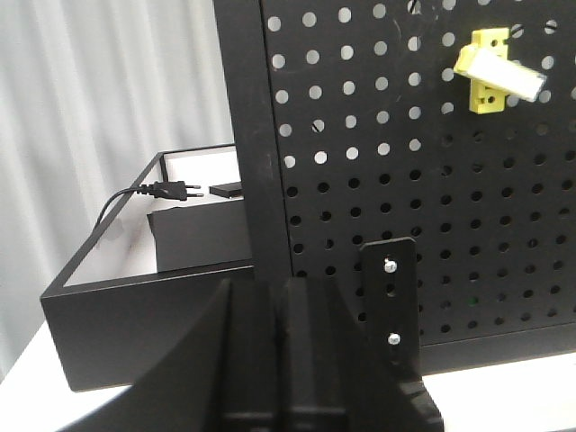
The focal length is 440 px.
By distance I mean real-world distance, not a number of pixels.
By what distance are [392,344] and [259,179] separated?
0.401 feet

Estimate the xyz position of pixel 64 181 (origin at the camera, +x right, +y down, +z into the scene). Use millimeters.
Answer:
(-447, -34, 938)

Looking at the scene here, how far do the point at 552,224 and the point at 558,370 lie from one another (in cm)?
9.1

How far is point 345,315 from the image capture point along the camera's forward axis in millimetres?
93

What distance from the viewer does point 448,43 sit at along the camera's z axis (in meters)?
0.205

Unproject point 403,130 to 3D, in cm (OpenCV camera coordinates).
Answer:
(6.1, -3.2, 21.7)

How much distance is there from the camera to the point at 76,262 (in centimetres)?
31.5

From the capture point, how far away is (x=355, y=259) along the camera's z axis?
23.8cm

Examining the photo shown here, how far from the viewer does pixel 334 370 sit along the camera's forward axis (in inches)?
2.98

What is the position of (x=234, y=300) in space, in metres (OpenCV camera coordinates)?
(-0.010, 0.023, 0.098)

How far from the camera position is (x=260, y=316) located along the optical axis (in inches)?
3.63

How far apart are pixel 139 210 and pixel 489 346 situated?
1.143 feet

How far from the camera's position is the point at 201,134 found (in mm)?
940

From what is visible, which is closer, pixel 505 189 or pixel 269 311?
pixel 269 311

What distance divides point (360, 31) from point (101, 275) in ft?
0.851

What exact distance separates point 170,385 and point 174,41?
0.900 m

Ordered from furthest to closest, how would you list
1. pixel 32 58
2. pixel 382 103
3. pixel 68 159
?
pixel 68 159, pixel 32 58, pixel 382 103

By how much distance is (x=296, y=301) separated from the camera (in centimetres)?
9.7

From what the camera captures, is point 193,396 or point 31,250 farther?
point 31,250

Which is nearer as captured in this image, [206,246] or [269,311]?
[269,311]

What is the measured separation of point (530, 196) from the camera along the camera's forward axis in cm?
23.3

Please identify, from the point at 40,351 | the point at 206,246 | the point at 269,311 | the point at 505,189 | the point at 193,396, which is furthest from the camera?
the point at 40,351

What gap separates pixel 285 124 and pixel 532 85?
0.359 ft
